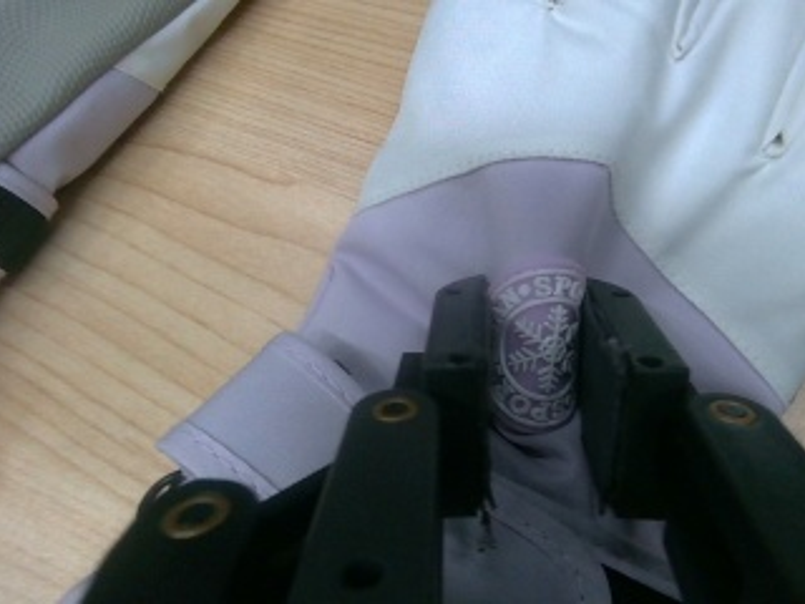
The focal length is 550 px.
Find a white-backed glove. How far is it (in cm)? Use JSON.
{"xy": [652, 144], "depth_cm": 10.9}
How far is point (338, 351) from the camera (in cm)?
10.9
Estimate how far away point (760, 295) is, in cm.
10.5
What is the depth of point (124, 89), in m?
0.14
